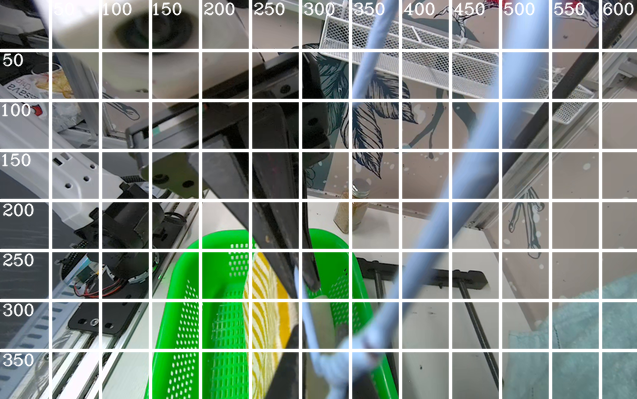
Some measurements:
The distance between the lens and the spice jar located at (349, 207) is 53 cm.
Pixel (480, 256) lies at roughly 62 cm from the camera.
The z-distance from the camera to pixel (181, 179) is 13 cm.
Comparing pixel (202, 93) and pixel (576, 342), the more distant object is pixel (576, 342).
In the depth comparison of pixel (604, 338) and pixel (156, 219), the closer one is pixel (604, 338).
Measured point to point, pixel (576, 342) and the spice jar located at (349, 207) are 36 cm apart.
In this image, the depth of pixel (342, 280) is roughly 42 cm.
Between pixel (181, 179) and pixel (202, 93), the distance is 4 cm.
